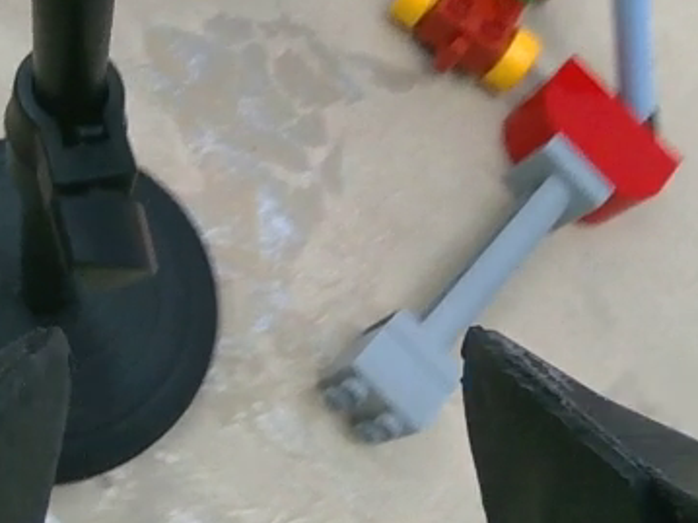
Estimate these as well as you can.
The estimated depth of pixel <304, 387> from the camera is 29.9 cm.
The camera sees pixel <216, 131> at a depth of 31.8 cm.
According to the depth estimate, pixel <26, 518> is 12.1 cm from the camera.
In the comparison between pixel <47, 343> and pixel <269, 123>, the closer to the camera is pixel <47, 343>.
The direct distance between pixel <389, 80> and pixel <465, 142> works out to 4.1 cm.
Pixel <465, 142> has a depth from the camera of 36.2 cm.
